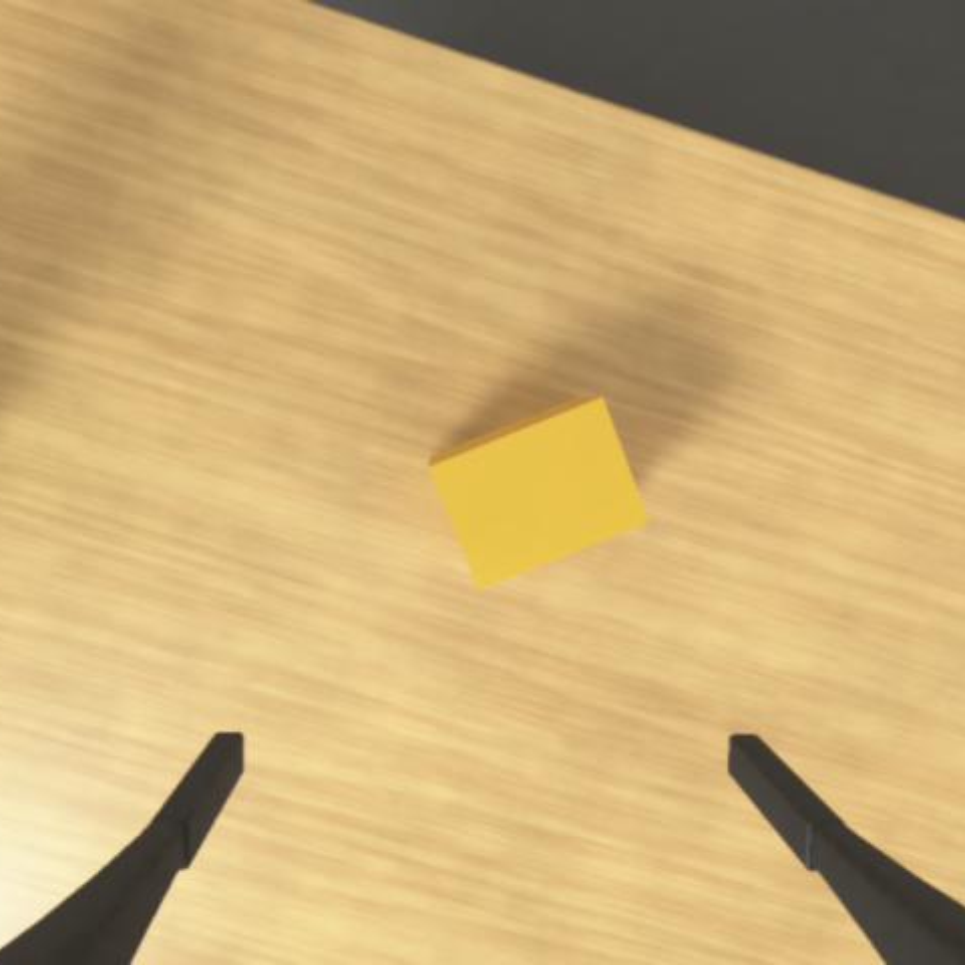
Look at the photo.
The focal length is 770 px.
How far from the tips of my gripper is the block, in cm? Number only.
15.6
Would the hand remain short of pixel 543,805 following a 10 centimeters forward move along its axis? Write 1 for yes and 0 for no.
1
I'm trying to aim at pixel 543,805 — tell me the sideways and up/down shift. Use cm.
4.0 to the right, then 11.8 down
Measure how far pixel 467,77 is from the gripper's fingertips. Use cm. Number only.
29.4
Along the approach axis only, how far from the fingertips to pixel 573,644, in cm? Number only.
20.3
